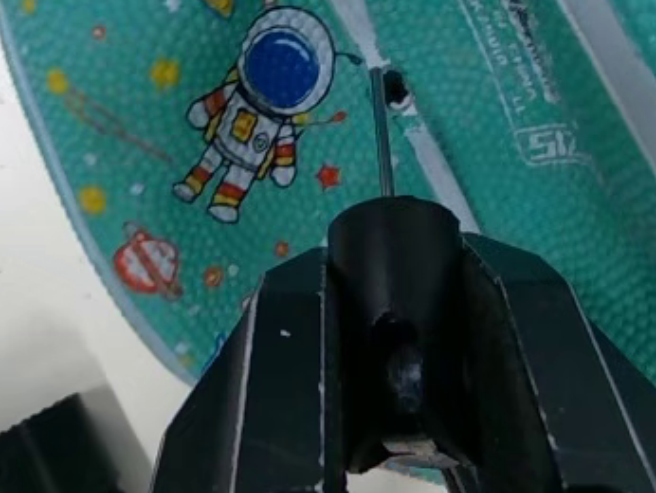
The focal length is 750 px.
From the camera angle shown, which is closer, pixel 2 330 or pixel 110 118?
pixel 110 118

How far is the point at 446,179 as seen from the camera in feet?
0.456

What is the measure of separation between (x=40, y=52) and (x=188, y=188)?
0.111ft

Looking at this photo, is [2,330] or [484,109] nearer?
[484,109]

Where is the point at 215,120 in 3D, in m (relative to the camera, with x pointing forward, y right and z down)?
(0.133, -0.020, -0.023)

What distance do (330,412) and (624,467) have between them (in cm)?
2.5

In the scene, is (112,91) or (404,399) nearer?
(404,399)

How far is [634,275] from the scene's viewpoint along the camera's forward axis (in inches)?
4.45

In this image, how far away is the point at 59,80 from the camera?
12.1 cm

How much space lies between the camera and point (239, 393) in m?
0.069

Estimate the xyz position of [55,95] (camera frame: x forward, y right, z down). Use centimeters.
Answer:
(12.2, -4.5, -2.5)

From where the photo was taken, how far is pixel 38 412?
0.174 metres

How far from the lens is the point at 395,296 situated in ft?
0.281

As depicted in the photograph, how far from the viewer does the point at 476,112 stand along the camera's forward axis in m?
0.128

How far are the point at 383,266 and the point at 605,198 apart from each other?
0.143 ft

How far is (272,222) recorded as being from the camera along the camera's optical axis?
0.140 metres

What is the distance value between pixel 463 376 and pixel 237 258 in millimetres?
63
